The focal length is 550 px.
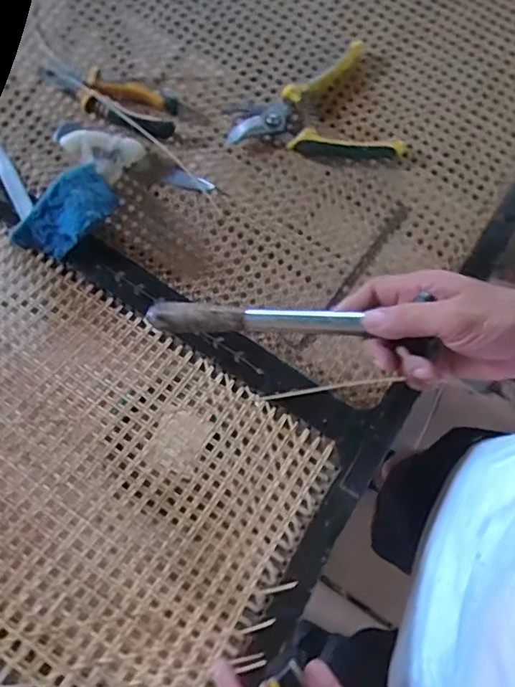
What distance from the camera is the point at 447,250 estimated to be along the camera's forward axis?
1.865ft

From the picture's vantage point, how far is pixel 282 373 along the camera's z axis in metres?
0.55

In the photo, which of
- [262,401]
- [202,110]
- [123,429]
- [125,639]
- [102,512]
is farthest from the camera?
[202,110]

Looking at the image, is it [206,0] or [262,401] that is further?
[206,0]

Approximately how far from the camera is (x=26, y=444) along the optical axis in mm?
458

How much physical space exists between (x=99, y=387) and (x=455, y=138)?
45.7 centimetres

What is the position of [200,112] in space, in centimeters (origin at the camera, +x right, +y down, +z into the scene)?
(-6.3, -25.5, 60.6)

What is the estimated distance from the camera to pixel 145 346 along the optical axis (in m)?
0.54

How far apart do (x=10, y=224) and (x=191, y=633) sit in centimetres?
44.1

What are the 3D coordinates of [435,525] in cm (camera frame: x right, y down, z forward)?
(17.5, 17.9, 53.9)

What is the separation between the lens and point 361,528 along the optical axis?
4.006 feet

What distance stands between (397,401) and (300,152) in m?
0.28

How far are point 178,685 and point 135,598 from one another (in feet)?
0.22

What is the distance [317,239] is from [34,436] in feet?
1.09

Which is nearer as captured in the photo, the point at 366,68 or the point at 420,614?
the point at 420,614

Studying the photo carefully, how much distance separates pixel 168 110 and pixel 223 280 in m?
0.20

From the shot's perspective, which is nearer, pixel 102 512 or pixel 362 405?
pixel 102 512

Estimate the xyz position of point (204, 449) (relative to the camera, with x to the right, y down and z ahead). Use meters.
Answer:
(-0.049, 0.098, 0.506)

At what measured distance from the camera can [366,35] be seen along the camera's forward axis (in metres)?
0.62

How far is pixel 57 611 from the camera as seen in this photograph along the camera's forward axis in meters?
0.39

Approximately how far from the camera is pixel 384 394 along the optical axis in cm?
53.8

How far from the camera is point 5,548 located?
408 millimetres

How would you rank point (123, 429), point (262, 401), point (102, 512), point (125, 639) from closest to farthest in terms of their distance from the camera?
point (125, 639) → point (102, 512) → point (123, 429) → point (262, 401)
